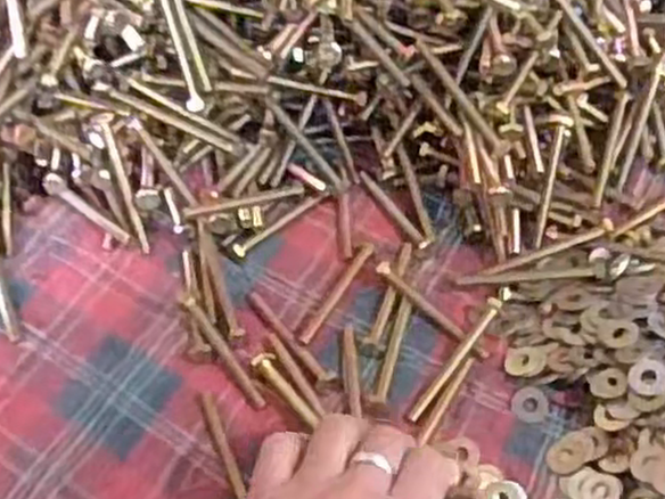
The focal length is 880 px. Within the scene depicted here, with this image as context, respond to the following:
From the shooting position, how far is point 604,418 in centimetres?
42.1

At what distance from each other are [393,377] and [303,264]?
0.106 metres

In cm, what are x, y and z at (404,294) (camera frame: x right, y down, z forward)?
(4.4, 2.7, 50.7)

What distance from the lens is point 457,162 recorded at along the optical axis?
545 millimetres

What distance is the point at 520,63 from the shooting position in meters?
0.532

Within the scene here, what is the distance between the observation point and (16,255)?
1.873ft

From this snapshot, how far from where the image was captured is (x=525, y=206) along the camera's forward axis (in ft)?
1.749

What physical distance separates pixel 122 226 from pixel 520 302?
0.830 ft

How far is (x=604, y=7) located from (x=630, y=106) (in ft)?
0.224

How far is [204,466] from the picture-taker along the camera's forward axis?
1.495 ft

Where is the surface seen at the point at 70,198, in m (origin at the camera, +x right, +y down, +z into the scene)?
(-0.161, -0.029, 0.595)

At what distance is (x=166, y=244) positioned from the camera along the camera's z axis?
22.33 inches

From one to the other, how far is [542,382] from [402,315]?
0.091m

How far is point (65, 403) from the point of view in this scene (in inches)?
19.49

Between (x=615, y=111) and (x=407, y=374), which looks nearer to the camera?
(x=407, y=374)

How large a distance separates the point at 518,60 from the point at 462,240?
0.364 ft

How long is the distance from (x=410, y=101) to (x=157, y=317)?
0.203 m

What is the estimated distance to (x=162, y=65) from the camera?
1.918 feet

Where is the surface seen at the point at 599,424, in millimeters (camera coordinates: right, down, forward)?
(134, 87, 421)
